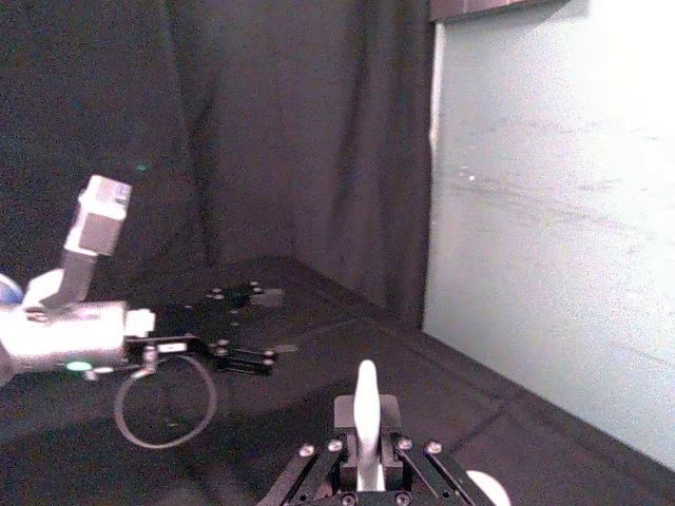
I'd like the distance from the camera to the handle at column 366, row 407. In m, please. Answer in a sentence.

The handle at column 366, row 407 is at a depth of 0.142 m.

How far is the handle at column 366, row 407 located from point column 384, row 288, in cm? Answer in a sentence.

distance from the handle at column 366, row 407 to point column 384, row 288 is roughly 87.3 cm

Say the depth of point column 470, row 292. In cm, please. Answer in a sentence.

Point column 470, row 292 appears at a camera distance of 91.3 cm.

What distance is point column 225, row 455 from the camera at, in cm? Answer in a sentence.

From the viewpoint of this photo, point column 225, row 455 is 40.3 cm away.

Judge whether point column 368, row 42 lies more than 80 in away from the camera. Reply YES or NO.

NO

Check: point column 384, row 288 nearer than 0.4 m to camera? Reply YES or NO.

NO

